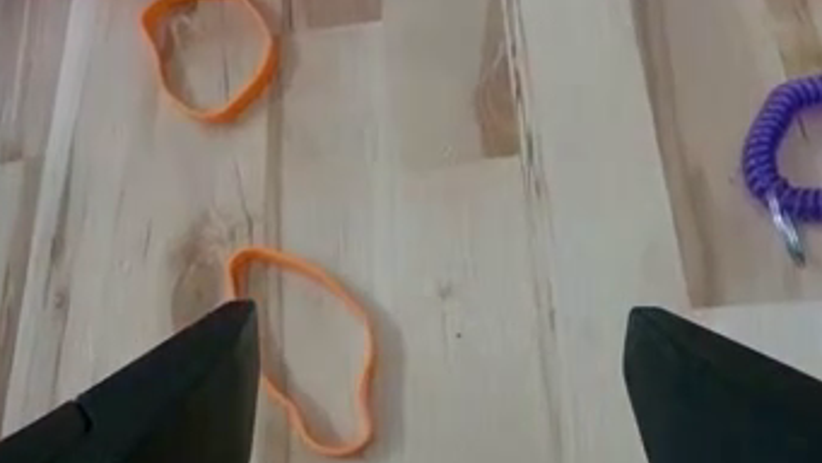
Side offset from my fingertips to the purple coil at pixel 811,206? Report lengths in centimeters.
12.0 cm right.
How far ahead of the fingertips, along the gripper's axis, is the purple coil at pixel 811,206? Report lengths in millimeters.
120 mm.
